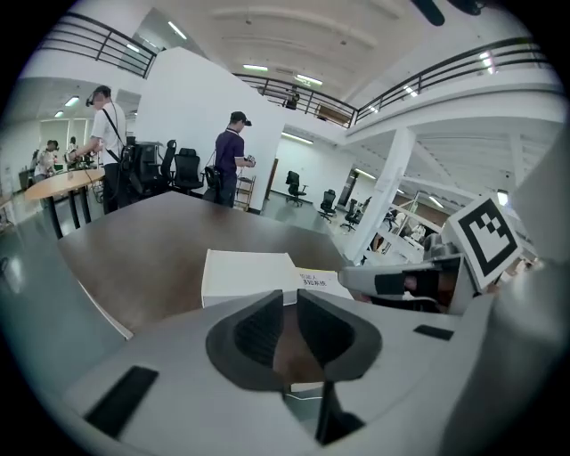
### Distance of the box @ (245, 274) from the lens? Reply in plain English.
About 0.31 m.

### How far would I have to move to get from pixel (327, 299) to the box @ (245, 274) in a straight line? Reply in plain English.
0.27 m or so.

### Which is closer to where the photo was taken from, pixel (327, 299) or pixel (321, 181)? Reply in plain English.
It's pixel (327, 299).

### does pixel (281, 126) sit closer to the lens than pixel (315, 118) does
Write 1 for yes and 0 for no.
1

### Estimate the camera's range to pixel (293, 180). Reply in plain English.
Maybe 4.61 m.

